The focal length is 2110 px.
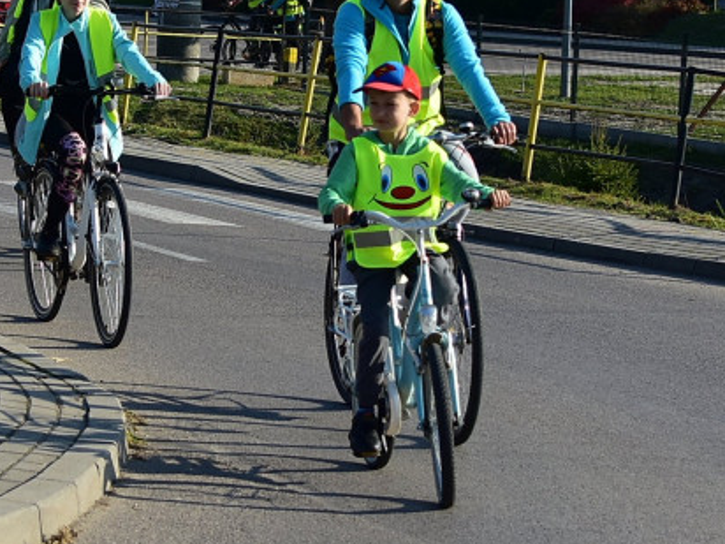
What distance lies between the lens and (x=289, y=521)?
23.7 ft

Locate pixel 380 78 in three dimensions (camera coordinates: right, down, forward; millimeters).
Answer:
(67, -704, 7678)

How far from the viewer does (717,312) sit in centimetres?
1284

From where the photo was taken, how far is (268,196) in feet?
60.8

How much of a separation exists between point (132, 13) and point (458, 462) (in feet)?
133

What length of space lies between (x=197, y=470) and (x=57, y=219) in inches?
115

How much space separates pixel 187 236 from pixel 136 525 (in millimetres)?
8063

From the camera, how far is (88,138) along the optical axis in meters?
10.7

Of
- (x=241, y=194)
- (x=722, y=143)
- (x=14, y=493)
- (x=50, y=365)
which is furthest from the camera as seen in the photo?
(x=722, y=143)

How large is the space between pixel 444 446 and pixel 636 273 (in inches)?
301

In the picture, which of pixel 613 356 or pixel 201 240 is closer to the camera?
pixel 613 356

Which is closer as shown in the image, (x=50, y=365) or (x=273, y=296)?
(x=50, y=365)

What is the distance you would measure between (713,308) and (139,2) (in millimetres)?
44554

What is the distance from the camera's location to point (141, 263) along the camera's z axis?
44.5 feet

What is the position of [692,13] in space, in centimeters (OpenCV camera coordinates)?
(798, -626, 5127)

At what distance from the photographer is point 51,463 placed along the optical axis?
24.1 feet

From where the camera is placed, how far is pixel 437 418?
731 centimetres

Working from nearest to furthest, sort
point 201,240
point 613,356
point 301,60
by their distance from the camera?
point 613,356 → point 201,240 → point 301,60

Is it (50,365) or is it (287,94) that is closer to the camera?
(50,365)

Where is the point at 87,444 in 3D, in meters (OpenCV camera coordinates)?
(-1.00, 0.63, 7.67)

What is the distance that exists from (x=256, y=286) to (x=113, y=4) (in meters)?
37.9

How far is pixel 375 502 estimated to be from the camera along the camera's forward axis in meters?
7.54

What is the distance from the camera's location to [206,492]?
763 centimetres
